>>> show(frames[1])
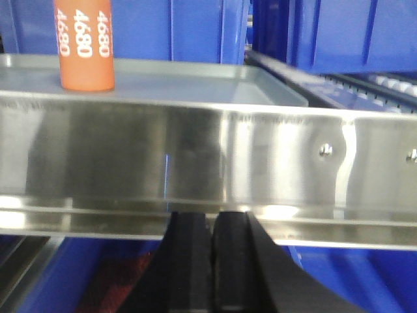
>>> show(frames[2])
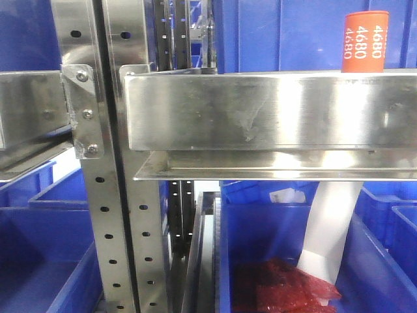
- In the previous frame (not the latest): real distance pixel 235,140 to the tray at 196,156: 2.8 cm.
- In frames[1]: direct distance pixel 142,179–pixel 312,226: 12.5 cm.
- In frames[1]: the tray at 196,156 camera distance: 21.1 cm.
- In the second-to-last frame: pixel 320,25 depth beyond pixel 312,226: 32.3 cm.
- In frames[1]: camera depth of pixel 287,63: 59.9 cm.
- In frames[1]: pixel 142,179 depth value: 21.5 cm.
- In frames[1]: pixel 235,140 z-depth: 20.9 cm.
